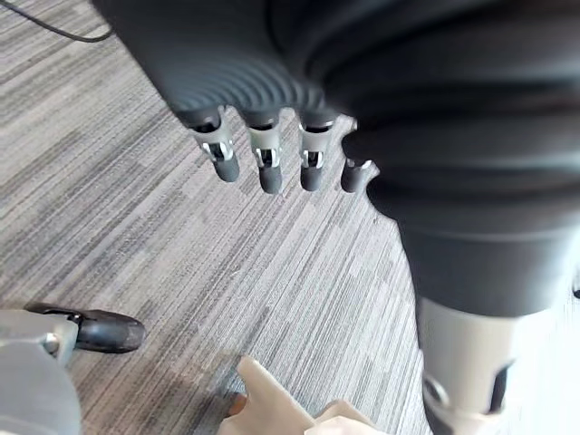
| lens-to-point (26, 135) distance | 0.479 meters. |
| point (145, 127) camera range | 0.573 meters. |
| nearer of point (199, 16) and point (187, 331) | Point (199, 16). |
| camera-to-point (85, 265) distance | 0.481 meters. |
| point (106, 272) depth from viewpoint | 0.495 meters. |
